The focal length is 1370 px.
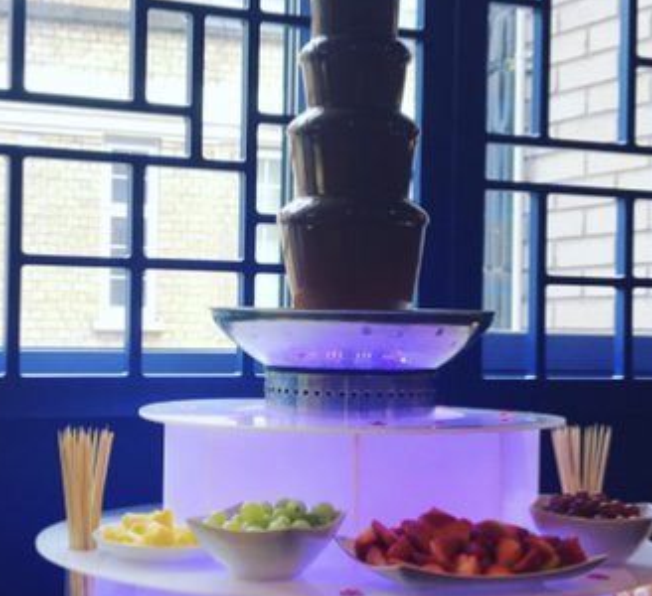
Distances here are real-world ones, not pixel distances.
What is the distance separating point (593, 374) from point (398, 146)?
1.25 metres

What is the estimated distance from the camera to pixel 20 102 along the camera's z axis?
7.73ft

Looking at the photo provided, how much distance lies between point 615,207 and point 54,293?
1322 mm

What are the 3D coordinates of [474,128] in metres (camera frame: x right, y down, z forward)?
(0.29, -0.34, 2.76)

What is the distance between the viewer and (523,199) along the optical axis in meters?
3.00

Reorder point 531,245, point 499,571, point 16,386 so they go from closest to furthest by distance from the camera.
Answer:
1. point 499,571
2. point 16,386
3. point 531,245

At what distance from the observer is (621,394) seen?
292 centimetres

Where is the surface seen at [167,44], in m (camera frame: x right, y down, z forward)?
(-0.30, -0.48, 2.59)

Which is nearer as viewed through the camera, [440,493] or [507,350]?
[440,493]

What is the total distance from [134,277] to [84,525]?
652 mm

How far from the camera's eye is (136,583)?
5.74 ft

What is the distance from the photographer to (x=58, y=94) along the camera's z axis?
2.42m

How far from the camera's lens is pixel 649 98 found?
10.7 ft

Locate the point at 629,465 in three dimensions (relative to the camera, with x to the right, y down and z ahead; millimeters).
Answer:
(642, 357, 2962)

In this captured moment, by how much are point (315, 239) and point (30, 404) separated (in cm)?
66

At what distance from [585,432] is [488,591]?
0.91 meters

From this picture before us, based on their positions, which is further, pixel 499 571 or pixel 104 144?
pixel 104 144

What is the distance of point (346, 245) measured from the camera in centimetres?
199

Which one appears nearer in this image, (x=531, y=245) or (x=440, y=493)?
(x=440, y=493)

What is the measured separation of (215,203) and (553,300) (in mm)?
928

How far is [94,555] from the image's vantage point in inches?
73.9

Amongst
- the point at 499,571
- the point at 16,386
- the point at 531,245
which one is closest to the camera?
the point at 499,571

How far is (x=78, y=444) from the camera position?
1925 mm
